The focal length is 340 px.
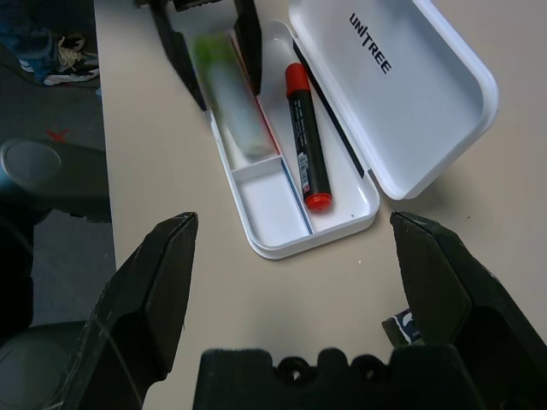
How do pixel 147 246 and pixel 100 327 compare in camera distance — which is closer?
pixel 100 327

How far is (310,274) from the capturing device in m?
0.20

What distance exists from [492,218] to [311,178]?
11.9 centimetres

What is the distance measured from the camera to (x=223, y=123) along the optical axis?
0.830 ft

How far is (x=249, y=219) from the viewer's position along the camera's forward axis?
8.69 inches

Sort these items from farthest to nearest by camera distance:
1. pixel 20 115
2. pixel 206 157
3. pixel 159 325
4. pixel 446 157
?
pixel 20 115 > pixel 206 157 > pixel 446 157 > pixel 159 325

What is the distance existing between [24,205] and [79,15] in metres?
1.47

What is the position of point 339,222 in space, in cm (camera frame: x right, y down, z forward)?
(4.6, 1.2, 21.5)

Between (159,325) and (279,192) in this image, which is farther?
(279,192)

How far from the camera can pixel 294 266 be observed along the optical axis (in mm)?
207

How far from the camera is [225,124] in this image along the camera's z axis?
252 millimetres

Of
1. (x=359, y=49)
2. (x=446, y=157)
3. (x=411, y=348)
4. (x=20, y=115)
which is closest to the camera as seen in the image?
(x=411, y=348)

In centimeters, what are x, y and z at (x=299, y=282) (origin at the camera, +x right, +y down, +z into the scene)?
(1.9, 4.7, 20.3)

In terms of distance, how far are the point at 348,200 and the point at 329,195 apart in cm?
1.6

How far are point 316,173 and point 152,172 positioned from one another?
11.7 cm

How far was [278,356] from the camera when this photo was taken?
0.608 feet

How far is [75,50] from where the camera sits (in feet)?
4.42

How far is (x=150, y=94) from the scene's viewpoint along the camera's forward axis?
10.80 inches

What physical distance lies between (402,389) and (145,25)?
35.0 cm

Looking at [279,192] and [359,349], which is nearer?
[359,349]

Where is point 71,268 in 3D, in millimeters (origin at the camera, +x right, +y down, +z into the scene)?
(-607, 199, 1029)

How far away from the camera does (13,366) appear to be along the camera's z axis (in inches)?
11.66

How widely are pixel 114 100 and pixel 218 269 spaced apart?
0.17m
